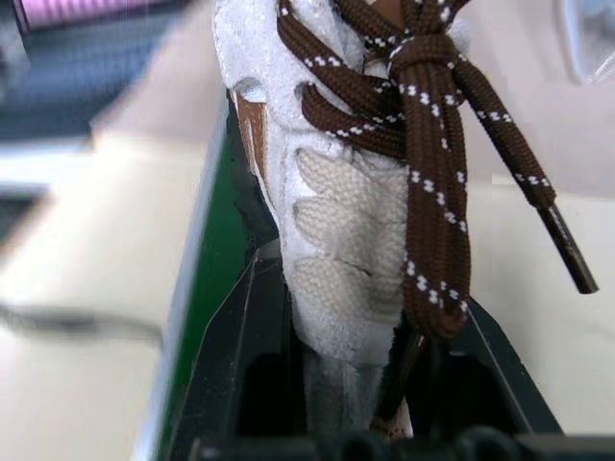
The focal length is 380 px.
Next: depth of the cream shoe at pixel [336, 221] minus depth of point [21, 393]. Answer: Roughly -0.16m.
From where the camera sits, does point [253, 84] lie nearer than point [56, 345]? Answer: Yep.
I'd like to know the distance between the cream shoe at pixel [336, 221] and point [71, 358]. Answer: Roughly 0.24m.
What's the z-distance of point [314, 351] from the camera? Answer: Roughly 0.06m.
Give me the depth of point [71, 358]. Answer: Roughly 0.23m.
